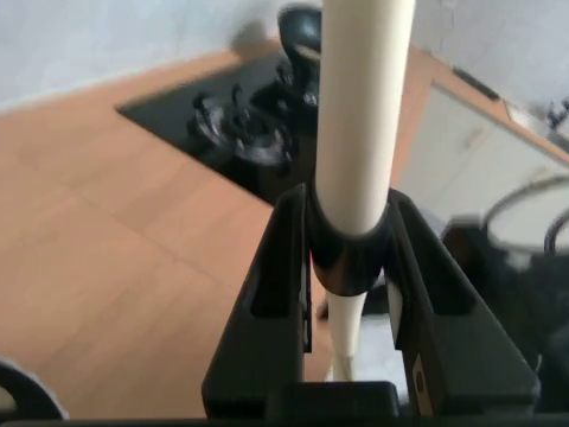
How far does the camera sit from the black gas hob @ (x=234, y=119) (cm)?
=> 79.7 cm
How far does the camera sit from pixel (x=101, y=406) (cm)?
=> 36.4 cm
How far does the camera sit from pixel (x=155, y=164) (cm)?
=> 61.9 cm
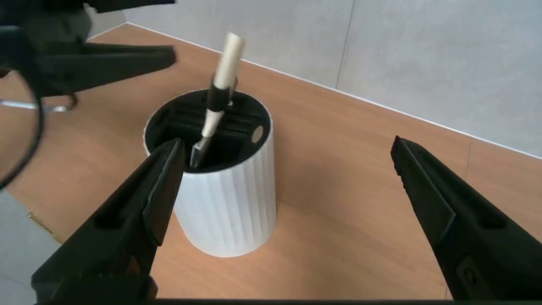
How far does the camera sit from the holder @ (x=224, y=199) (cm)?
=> 31.1 cm
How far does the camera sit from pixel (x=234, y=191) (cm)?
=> 30.4 cm
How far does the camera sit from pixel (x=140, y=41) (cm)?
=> 89.8 cm
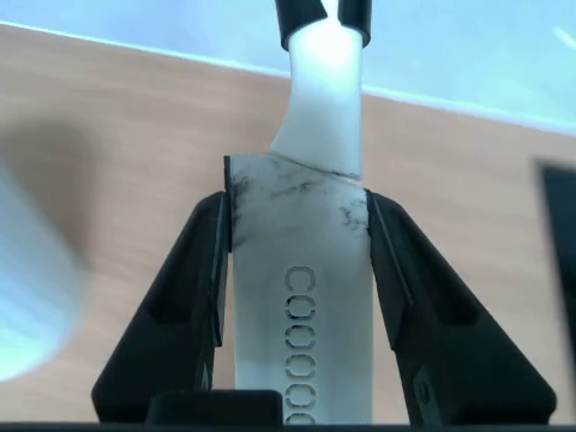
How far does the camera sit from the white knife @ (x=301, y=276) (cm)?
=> 11.8 cm
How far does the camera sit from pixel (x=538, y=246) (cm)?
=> 42.5 cm
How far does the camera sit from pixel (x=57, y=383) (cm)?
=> 33.7 cm
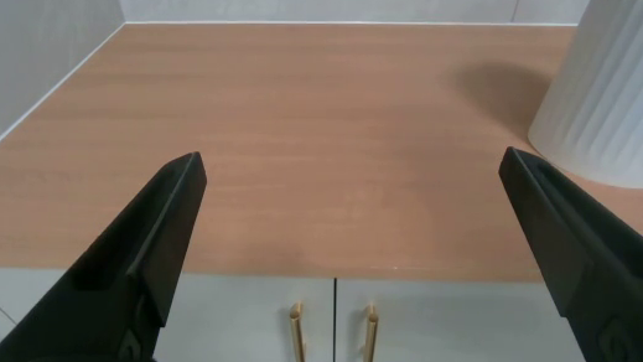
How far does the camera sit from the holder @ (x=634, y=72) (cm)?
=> 37.9 cm
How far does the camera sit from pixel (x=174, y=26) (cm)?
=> 82.3 cm
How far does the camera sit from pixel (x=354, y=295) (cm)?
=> 39.0 cm
